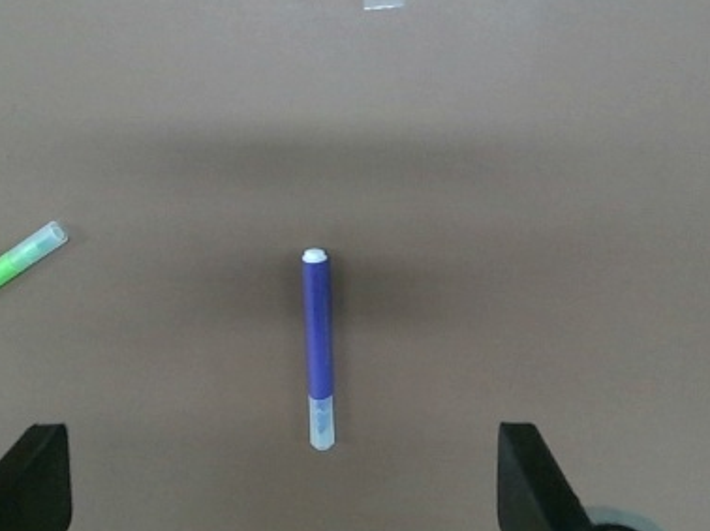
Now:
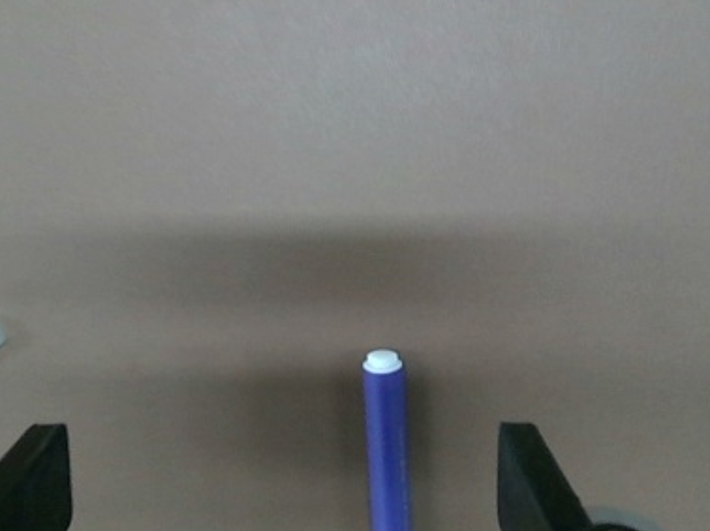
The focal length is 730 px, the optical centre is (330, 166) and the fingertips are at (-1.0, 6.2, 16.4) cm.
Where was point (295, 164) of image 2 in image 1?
[259, 125]
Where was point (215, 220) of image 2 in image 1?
[208, 161]
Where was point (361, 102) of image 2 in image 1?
[302, 87]
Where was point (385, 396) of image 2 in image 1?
[315, 279]
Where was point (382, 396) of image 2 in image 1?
[313, 279]
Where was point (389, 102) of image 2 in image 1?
[321, 88]
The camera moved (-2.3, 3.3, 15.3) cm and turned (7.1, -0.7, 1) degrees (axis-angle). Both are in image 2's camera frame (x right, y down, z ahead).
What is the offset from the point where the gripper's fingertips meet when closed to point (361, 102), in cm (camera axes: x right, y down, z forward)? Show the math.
In image 1: (302, 87)
Lens distortion: small
With the camera's turn undone = (302, 87) rotated by (-7.1, 0.7, -1) degrees = (310, 178)
Parallax in y = 178 - 102 = 76 px
Pixels from centre = 178 - 166 = 12 px
Depth = (focal length × move down - pixels from centre × move ahead) / parallax = (730 × 3.3 - 12 × 15.3) / 76 = (2409 - 183.6) / 76 = 2225.4 / 76 = 29.3 cm
Right of the camera = (x - centre x) × depth / focal length = (361 - 330) × 29.3 / 730 = 1.2 cm
Down from the camera = (y - centre y) × depth / focal length = (102 - 166) × 29.3 / 730 = -2.6 cm
Offset = (right, down, depth) - fingertips = (1.2, -2.6, 29.3) - (-1.0, 6.2, 16.4) = (2.2, -8.8, 12.9) cm
Would closing now pinch that exact spot? no
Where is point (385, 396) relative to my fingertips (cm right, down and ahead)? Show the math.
In image 1: (315, 279)
Lens distortion: small
With the camera's turn undone = (315, 279) rotated by (-7.1, 0.7, -1) degrees = (326, 374)
Parallax in x = 326 - 385 = -59 px
Pixels from centre = 326 - 330 = -4 px
Depth = (focal length × move right - pixels from centre × move ahead) / parallax = (730 × (-2.3) - (-4) × 15.3) / (-59) = (-1679 - (-61.2)) / (-59) = -1617.8 / (-59) = 27.4 cm
Right of the camera = (x - centre x) × depth / focal length = (385 - 330) × 27.4 / 730 = 2.1 cm
Down from the camera = (y - centre y) × depth / focal length = (396 - 166) × 27.4 / 730 = 8.6 cm
Offset = (right, down, depth) - fingertips = (2.1, 8.6, 27.4) - (-1.0, 6.2, 16.4) = (3.1, 2.4, 11.0) cm
Would closing now pinch that exact spot? no
